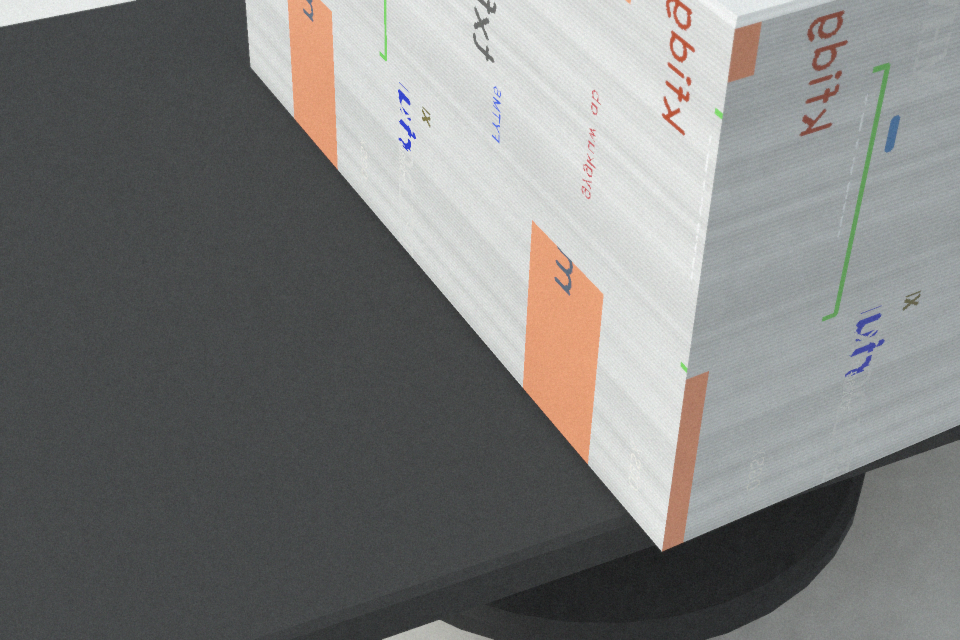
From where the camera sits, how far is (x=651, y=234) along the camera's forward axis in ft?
0.62

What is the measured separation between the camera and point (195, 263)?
0.26m

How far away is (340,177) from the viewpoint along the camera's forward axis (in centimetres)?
27.5

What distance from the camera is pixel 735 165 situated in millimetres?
175

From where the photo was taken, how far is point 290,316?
0.811 feet

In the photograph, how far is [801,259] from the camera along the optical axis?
0.625ft

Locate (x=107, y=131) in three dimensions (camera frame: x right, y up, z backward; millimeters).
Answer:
(-63, 32, -283)

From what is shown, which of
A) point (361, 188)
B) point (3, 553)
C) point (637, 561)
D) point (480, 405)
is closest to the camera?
point (3, 553)

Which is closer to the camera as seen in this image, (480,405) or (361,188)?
(480,405)

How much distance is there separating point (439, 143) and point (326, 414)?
41mm

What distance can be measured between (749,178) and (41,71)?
0.16 metres

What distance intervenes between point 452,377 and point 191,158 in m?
0.07

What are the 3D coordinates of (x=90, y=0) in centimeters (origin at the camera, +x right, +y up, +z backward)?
(-10.7, 8.8, -45.8)

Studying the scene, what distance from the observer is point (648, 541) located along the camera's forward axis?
0.22 metres

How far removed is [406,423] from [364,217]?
4.8cm

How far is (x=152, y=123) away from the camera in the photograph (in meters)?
0.29

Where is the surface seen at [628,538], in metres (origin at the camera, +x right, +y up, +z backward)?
(0.020, -0.029, -0.220)

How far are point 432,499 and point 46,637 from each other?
0.170ft

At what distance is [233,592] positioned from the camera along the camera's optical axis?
0.676 ft

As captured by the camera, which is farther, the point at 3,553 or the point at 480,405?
the point at 480,405

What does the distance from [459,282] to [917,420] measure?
0.07m

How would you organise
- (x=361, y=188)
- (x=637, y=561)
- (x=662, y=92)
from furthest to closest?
(x=637, y=561) > (x=361, y=188) > (x=662, y=92)
